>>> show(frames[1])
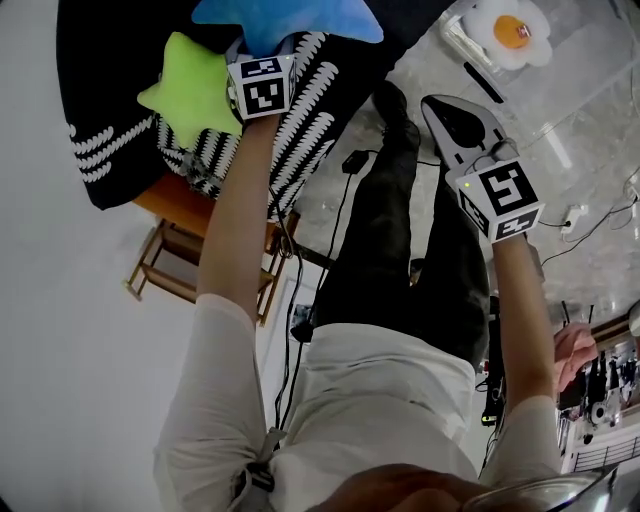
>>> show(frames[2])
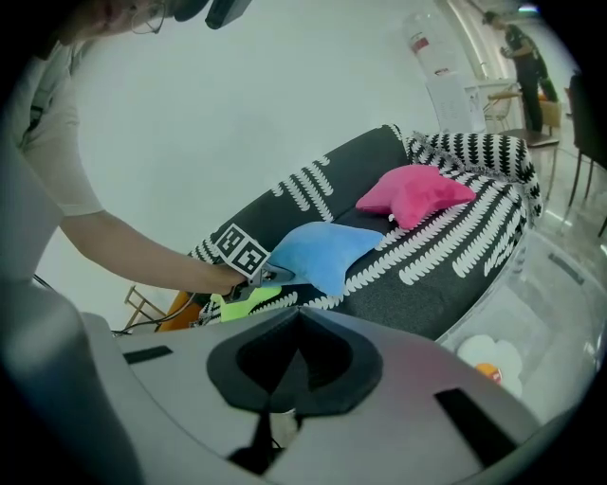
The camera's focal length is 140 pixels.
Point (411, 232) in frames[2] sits 0.370 m from the camera.
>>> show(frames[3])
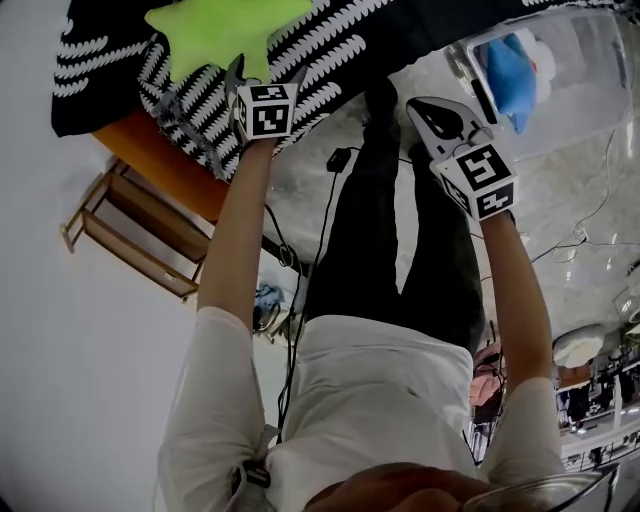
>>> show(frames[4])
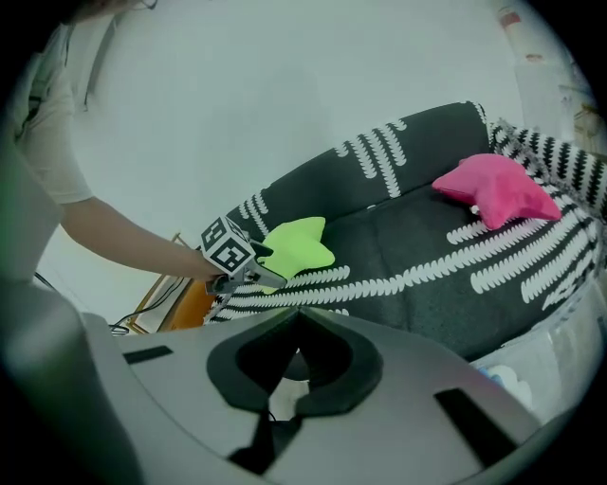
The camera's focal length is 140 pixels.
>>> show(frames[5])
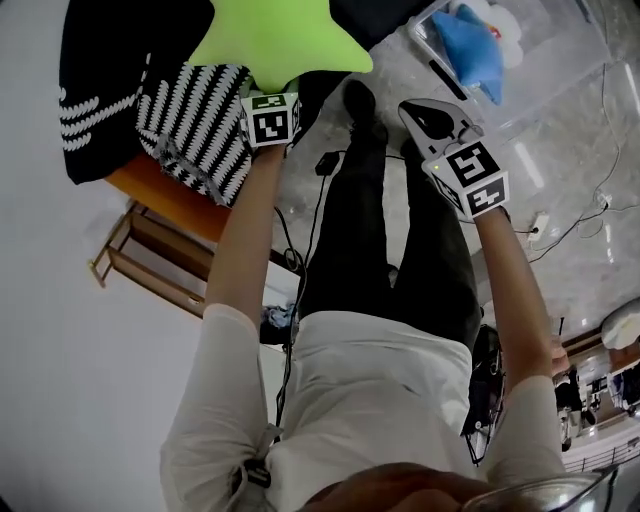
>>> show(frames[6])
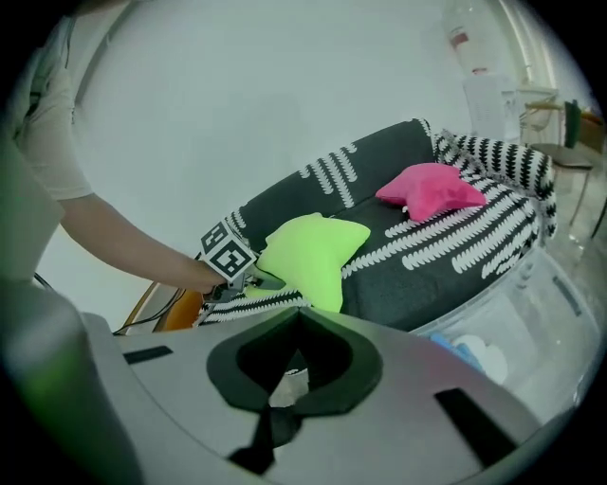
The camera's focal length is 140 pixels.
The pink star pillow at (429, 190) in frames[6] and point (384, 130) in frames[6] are 0.468 m apart.
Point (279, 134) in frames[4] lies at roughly 0.607 m from the camera.
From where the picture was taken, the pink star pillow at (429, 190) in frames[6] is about 0.327 m away.
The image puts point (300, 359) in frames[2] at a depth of 0.277 m.
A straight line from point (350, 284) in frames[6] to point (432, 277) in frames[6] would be 0.222 m long.
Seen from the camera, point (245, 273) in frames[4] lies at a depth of 0.263 m.
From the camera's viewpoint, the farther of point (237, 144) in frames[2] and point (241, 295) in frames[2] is point (237, 144) in frames[2].
